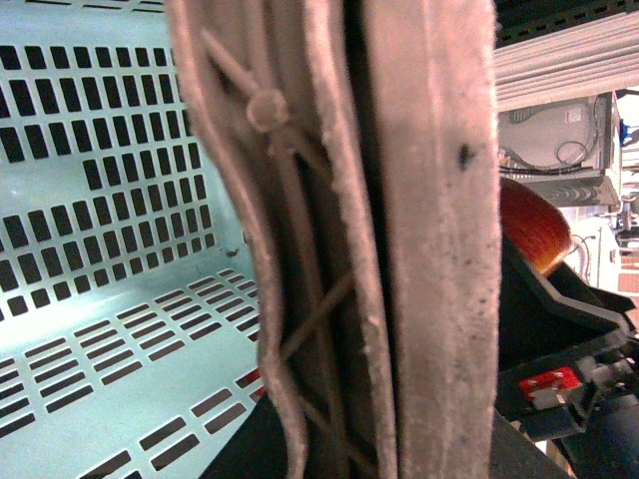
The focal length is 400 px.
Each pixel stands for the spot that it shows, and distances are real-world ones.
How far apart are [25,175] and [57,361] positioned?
0.124m

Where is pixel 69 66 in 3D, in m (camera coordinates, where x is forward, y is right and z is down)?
(0.255, -0.162, -0.115)

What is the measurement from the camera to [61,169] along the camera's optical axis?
267 millimetres

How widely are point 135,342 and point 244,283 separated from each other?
0.095 m

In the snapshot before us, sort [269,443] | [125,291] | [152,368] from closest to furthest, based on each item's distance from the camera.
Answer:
1. [269,443]
2. [152,368]
3. [125,291]

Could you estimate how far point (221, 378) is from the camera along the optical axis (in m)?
0.246

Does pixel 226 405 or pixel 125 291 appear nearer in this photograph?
pixel 226 405

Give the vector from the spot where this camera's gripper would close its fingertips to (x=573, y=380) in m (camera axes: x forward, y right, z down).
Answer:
(0.032, 0.077, 0.025)

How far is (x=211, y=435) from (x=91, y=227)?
17.7 cm

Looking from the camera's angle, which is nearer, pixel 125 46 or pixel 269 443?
pixel 269 443

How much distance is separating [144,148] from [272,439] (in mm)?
282

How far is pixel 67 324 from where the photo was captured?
292 mm

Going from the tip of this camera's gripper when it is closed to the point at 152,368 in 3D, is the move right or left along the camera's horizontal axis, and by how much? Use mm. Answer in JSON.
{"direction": "left", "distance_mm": 115}

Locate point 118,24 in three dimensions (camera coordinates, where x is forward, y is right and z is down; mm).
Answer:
(265, -135, -148)

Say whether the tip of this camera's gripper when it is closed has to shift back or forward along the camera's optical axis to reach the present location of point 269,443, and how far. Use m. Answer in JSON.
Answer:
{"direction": "back", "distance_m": 0.030}

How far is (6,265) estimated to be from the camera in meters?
0.262

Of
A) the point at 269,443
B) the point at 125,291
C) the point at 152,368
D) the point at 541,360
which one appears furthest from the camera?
the point at 125,291

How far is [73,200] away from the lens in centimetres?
27.7

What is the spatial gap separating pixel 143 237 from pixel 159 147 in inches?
2.86

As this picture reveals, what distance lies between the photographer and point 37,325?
28.0 cm

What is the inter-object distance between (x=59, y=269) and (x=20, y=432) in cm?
11.2

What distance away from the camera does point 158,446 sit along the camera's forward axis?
0.667ft

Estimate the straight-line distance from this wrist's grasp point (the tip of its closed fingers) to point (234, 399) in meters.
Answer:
0.159

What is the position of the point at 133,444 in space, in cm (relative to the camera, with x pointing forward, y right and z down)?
(20.4, -9.6, 10.4)

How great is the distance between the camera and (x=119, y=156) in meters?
0.290

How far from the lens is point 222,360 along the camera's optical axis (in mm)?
259
